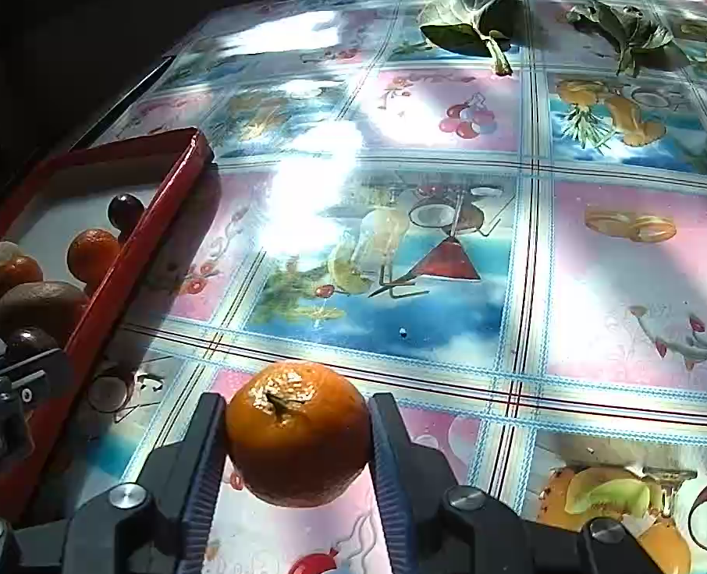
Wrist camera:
Q1. How far is the tray seen at (142,234) beyond the flowered tablecloth seen at (651,280) as seen from the camera?
A1. About 6.3 cm

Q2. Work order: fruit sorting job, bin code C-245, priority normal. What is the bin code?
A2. C-245

Q3. What's the camera's distance to the spot at pixel (339,3)?
A3. About 50.5 cm

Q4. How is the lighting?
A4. Bright light leaves strong glare patches on the tablecloth, while the upper left corner is very dark.

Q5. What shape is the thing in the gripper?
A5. Round, slightly flattened

Q6. What is the direct line distance between the flowered tablecloth seen at (651,280) and the tray seen at (142,234)?
A6. About 27.3 cm

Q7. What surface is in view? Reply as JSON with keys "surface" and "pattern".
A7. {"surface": "table with a tablecloth", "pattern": "pink and blue squares with printed pictures"}

